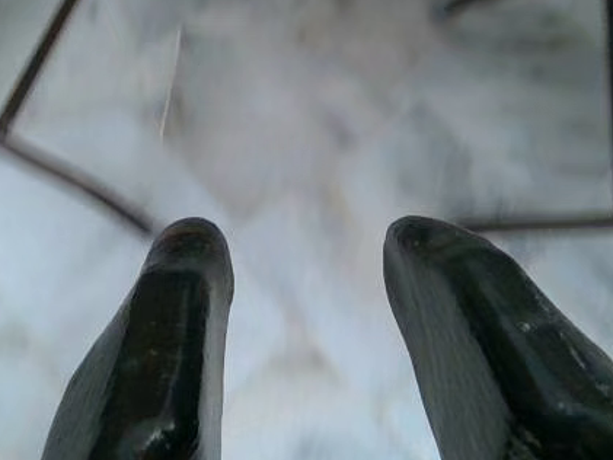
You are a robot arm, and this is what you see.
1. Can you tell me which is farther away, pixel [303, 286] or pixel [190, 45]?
pixel [190, 45]
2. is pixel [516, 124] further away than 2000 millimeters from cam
nope
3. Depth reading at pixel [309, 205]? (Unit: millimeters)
806
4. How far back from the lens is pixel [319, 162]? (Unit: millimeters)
833
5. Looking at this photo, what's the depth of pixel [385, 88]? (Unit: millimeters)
889
